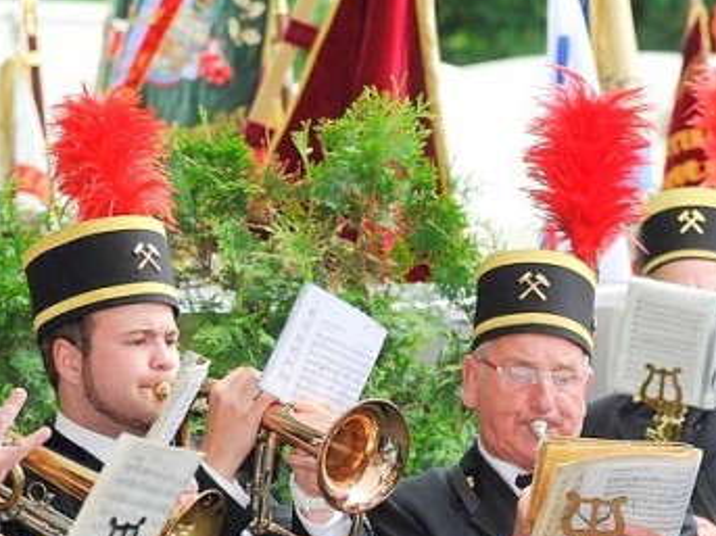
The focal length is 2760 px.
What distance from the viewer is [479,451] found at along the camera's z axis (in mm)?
6475

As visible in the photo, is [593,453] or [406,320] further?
[406,320]

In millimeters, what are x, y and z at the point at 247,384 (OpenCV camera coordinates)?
(-242, 255, 6022)

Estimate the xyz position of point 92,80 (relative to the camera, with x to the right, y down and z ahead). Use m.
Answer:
(-1.44, -1.02, 15.05)

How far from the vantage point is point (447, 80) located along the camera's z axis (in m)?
15.2

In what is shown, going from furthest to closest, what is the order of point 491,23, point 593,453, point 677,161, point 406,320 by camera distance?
1. point 491,23
2. point 677,161
3. point 406,320
4. point 593,453

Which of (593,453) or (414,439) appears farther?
(414,439)

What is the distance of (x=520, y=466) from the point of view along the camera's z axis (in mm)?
6414

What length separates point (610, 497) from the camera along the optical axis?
19.1 feet

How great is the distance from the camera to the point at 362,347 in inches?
241

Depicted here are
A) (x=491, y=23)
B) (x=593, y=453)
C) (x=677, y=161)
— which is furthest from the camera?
(x=491, y=23)

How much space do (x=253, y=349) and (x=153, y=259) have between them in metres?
0.68

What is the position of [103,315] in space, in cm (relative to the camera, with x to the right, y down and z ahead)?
(-59, 11, 637)

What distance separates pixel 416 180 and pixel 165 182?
2.28 ft

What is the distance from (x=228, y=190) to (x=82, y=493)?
1.37 m

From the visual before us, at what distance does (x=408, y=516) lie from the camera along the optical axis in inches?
253

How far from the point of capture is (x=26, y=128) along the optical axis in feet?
39.1

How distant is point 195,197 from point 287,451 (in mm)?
1335

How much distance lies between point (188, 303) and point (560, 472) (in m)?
1.75

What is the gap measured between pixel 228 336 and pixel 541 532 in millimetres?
1493

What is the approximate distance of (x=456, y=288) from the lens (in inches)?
285

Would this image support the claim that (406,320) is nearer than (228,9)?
Yes

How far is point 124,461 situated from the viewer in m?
5.33
